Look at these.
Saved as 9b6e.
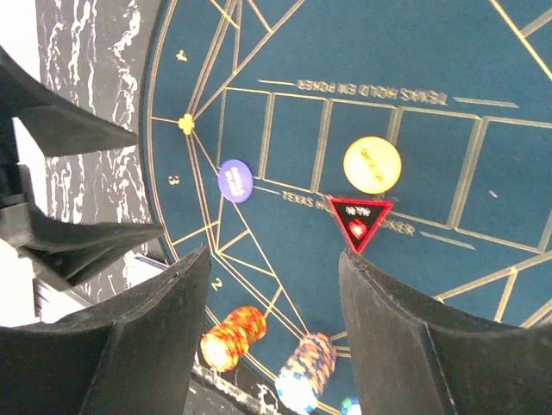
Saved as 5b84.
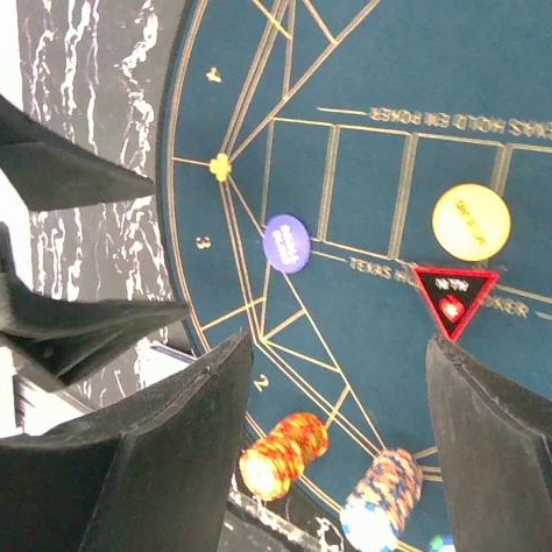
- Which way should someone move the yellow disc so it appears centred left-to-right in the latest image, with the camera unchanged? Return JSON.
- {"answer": "left"}
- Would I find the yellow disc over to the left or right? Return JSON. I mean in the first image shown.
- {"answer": "right"}
